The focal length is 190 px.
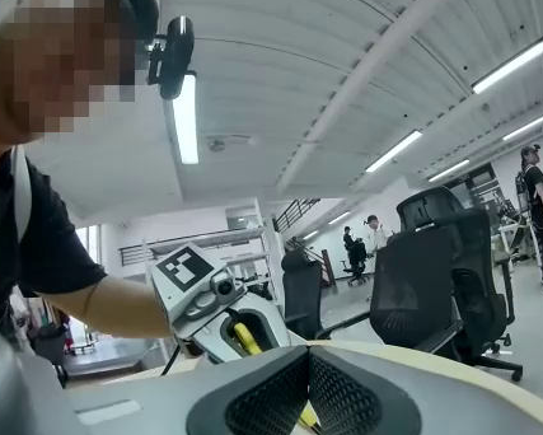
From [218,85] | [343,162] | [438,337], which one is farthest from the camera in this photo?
[343,162]

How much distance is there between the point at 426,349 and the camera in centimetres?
32.8

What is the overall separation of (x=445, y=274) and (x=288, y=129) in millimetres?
2655

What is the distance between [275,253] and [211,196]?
166.0 cm

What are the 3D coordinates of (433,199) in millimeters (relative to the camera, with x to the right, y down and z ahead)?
(702, -111, 675)

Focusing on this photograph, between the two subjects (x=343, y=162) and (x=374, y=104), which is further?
(x=343, y=162)

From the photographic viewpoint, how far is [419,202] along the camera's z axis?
0.722m

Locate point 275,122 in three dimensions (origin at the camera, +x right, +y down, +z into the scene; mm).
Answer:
(23, -1268, 2526)

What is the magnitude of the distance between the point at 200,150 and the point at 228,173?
0.768m

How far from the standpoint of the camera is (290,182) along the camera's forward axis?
3.834 meters

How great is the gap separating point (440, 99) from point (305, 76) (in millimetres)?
2177

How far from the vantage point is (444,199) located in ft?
2.132

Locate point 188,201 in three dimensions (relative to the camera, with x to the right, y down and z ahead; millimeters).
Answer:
(-1566, -325, 3649)

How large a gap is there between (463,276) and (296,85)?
233.5cm

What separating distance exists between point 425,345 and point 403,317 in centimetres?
33.3

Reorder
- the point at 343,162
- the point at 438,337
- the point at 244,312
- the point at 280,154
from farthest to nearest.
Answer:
the point at 343,162 > the point at 280,154 > the point at 438,337 > the point at 244,312

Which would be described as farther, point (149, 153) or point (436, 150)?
point (436, 150)

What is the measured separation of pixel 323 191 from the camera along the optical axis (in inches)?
179.11

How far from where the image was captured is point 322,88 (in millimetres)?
2063

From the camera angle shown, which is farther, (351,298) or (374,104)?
(351,298)

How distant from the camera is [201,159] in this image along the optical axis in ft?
9.548

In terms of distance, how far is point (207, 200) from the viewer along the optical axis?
3764 millimetres

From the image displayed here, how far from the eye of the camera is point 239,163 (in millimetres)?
3236
